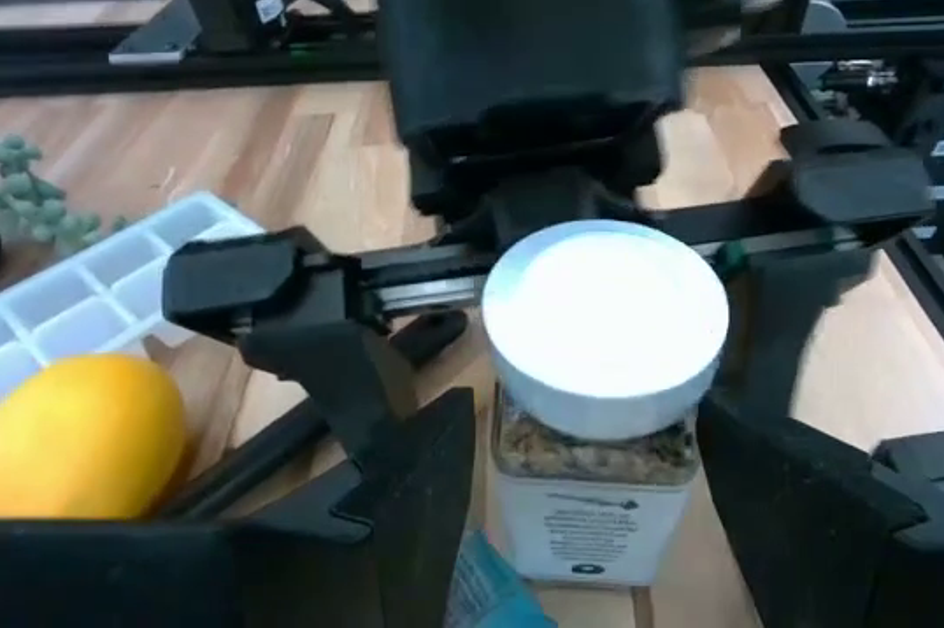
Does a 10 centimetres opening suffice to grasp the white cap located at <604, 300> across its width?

yes

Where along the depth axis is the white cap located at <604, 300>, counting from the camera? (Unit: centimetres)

9.7 centimetres

